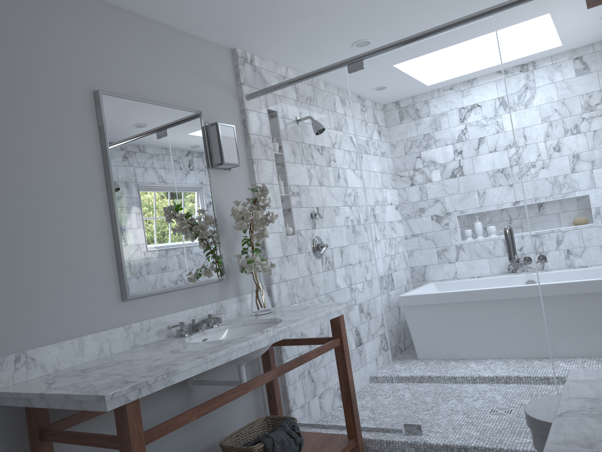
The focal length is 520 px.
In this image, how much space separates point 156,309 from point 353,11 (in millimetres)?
2036

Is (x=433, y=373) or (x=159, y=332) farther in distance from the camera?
(x=433, y=373)

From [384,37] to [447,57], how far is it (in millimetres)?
4394

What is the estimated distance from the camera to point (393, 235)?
6.90 meters

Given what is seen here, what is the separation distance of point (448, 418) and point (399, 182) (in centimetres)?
365

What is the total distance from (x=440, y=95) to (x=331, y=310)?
5686 mm

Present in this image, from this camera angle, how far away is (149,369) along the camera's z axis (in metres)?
1.80

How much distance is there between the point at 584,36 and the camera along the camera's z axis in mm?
6685

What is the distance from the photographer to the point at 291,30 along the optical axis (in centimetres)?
323

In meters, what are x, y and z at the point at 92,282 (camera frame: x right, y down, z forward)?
(-0.91, 0.24, 2.26)

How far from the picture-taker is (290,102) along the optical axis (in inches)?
289

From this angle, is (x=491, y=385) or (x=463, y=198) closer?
(x=491, y=385)

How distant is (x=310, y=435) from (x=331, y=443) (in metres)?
0.19

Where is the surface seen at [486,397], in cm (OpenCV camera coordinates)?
(167, 155, 471)

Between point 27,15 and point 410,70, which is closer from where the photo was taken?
point 27,15

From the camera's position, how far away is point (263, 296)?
2933mm

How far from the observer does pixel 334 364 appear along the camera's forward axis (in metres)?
5.74

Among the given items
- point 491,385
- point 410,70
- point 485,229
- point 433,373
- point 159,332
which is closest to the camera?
point 159,332

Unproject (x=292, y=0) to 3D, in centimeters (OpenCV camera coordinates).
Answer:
(-5, -123, 283)

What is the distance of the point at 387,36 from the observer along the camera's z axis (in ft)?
11.7

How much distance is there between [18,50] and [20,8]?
0.62 ft

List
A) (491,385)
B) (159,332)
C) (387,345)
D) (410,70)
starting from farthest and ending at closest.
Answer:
(410,70) → (387,345) → (491,385) → (159,332)

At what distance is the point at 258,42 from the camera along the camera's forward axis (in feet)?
10.9
